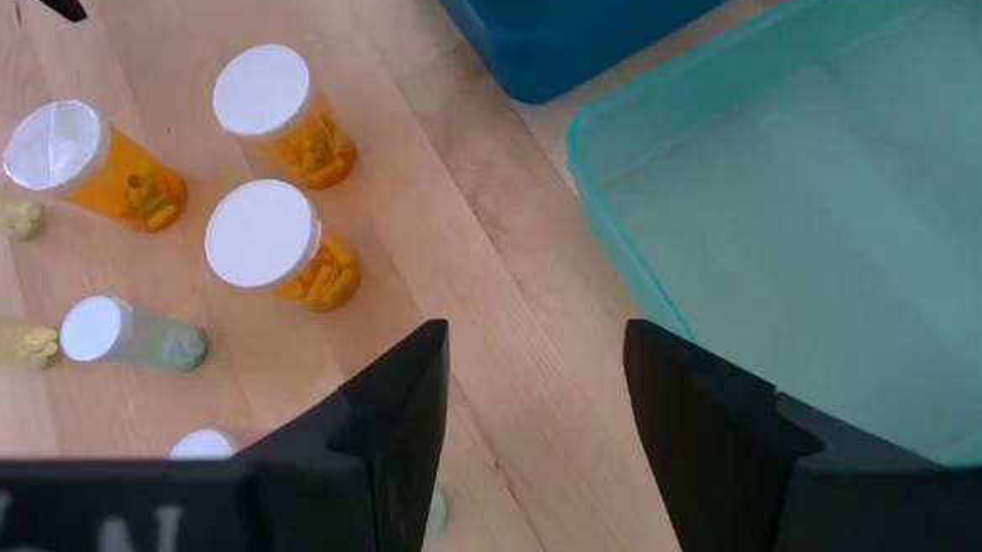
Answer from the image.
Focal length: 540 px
Lining my fingers up with the teal tray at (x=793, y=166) takes a sideways move of 134 millimeters right.
For the fingertips to be even with the teal tray, the arm must advance 154 millimeters.
From the lens, the cap at (x=261, y=236) is about 202 millimeters away.
Relative to where the jaws point in the wrist view, the teal tray is 5 millimeters up.
